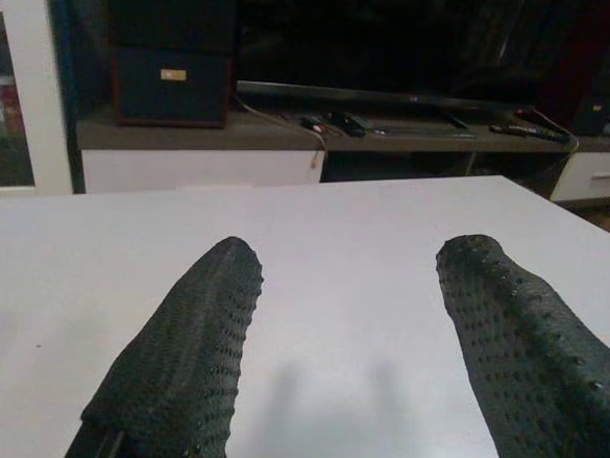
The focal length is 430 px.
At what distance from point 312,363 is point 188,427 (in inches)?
9.17

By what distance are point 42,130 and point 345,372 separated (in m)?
0.81

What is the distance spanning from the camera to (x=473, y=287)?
0.279 ft

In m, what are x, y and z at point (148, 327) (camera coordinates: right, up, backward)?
(-0.025, -0.016, -0.070)

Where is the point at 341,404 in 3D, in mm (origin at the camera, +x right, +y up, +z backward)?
(22, -107, -259)

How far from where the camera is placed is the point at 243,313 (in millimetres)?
91

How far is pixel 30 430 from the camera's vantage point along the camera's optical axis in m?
0.22

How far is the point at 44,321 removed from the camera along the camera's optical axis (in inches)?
11.15

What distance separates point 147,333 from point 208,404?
0.01 meters

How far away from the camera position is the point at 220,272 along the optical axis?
0.273 feet

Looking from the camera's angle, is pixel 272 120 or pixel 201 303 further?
pixel 272 120

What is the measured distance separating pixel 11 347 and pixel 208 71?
0.76m

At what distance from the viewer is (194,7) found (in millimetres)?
838

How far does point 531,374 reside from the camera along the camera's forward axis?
6.4 cm

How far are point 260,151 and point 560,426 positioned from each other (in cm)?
98.0

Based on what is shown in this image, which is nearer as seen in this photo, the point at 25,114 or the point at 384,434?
the point at 384,434

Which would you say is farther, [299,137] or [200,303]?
[299,137]

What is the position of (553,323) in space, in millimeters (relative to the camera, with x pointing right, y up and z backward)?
(38, -15, -64)

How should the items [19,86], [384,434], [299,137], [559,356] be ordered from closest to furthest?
[559,356]
[384,434]
[19,86]
[299,137]

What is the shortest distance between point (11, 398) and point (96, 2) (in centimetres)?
99.9

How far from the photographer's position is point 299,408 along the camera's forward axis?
9.95 inches

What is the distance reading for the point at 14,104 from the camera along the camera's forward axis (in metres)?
0.84

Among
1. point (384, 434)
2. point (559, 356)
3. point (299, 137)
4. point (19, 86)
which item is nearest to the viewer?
point (559, 356)
